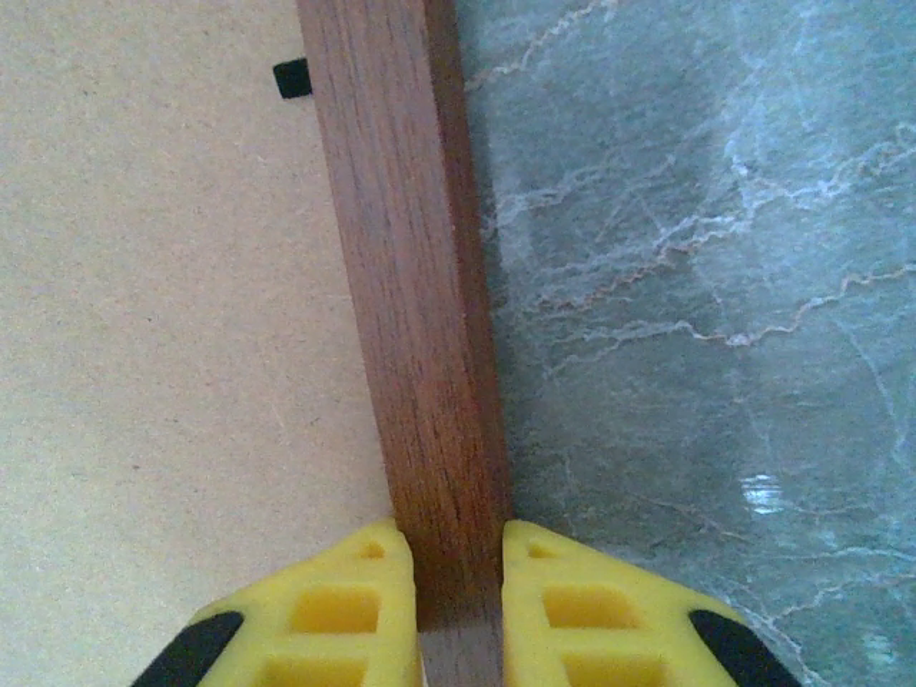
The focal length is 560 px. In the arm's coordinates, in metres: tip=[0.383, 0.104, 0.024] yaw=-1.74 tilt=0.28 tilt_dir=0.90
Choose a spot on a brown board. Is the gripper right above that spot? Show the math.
Brown board: at (159, 286)
Spot straight below the gripper: (466, 549)
Offset right in the picture ≈ -0.056 m
Offset up in the picture ≈ 0.041 m
Picture right, in the arm's axes = (cos(yaw), sin(yaw)) = (cos(-1.74), sin(-1.74)) = (-0.168, -0.986)
Picture up, in the arm's axes = (-sin(yaw), cos(yaw)) = (0.986, -0.168)
Move = offset right × picture right + offset up × picture up = -0.056 × (-0.168, -0.986) + 0.041 × (0.986, -0.168) = (0.050, 0.048) m
Goal = tip + move = (0.383, 0.104) + (0.050, 0.048) = (0.433, 0.152) m
Length of the move = √(0.050² + 0.048²) = 0.069 m
Lined up (within 0.02 m)? 0.069 ≥ 0.02, so no
